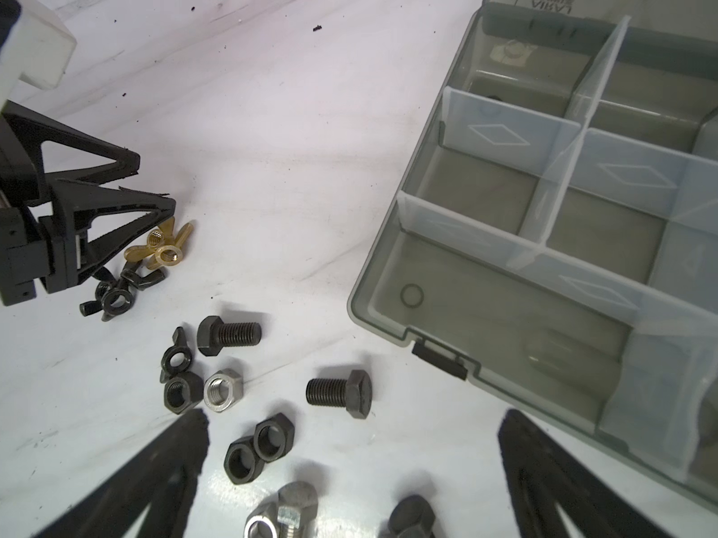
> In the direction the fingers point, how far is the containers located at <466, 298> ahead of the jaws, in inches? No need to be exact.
4 in.
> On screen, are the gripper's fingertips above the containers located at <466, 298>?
No.
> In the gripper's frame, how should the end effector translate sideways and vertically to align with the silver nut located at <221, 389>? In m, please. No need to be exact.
0.10 m to the left; 0.09 m down.
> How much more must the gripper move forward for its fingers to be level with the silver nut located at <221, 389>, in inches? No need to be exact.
4 in.
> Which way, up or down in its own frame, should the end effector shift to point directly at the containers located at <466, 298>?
Down.
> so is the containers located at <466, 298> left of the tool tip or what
No.
